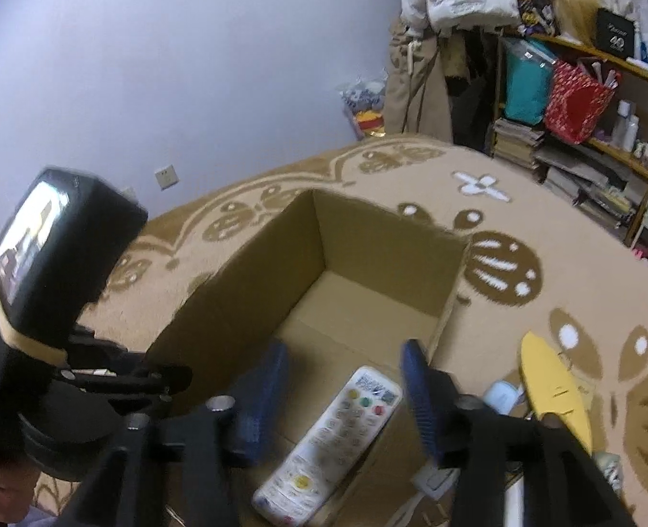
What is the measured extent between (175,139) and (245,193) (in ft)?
2.59

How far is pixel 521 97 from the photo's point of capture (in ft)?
2.42

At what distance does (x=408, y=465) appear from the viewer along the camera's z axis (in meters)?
0.18

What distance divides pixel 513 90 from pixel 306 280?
1022 millimetres

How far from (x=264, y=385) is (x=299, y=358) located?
0.17 meters

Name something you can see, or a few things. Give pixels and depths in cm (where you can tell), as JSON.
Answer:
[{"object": "open cardboard box", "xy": [249, 297], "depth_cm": 23.1}, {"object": "cluttered shelf", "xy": [585, 95]}, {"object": "white remote control", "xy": [331, 441], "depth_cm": 19.0}]

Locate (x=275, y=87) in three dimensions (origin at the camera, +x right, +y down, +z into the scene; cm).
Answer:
(-21.5, -73.4, 107.4)

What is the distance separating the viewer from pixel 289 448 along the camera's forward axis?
7.97 inches

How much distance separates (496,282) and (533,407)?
14.7 cm

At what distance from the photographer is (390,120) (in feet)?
3.73

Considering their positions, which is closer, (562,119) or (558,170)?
(562,119)

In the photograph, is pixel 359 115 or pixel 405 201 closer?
pixel 405 201

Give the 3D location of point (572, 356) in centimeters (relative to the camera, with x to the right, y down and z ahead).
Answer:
(24.5, 9.1, 20.5)

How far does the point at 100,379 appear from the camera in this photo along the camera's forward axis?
102mm

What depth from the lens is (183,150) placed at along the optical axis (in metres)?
1.07

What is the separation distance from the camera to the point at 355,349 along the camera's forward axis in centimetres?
25.8

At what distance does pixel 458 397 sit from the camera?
7.4 centimetres

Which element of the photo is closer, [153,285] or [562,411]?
[562,411]
